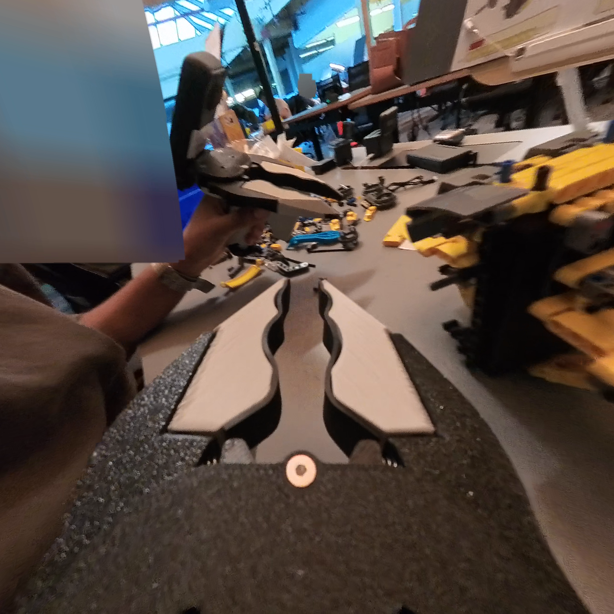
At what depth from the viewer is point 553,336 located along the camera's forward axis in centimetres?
15.0

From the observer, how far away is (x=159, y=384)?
0.245ft

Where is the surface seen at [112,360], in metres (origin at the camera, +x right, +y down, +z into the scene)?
(-0.199, 0.054, 0.263)

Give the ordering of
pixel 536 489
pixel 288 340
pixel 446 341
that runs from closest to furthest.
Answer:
pixel 536 489
pixel 446 341
pixel 288 340

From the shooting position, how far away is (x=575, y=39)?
8.86 inches

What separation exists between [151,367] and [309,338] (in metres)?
0.20

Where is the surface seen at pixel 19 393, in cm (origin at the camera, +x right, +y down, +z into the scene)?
(-17.9, 5.4, 16.0)

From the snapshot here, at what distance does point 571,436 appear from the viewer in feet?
0.45

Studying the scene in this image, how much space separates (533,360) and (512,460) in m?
0.06

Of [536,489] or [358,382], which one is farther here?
[536,489]

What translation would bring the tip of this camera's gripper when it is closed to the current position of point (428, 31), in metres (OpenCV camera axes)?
(0.164, -0.358, 0.196)

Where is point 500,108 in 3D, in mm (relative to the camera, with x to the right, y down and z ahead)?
(1361, -1393, 1811)

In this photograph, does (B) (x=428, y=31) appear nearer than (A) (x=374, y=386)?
No

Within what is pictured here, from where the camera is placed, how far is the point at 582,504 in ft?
0.39

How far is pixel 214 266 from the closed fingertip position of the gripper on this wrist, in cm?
36.7

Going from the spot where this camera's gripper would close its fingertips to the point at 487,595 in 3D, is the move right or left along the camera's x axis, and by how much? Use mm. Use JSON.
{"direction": "right", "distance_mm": 27}

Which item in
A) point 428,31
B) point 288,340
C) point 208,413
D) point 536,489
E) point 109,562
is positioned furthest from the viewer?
point 428,31

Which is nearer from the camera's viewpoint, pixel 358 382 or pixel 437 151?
pixel 358 382

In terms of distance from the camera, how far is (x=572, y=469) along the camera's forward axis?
12.7 centimetres

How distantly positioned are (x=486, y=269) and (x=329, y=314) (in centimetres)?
8.6

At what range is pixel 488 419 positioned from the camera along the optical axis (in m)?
0.15

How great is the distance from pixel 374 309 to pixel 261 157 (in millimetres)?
229

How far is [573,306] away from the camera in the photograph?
0.11 meters

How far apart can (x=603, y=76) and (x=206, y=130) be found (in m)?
4.55

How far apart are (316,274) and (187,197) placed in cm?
37.9

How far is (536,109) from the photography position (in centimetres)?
148.6

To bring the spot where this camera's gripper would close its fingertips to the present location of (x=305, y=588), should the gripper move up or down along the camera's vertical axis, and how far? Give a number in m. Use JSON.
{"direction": "down", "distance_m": 0.056}
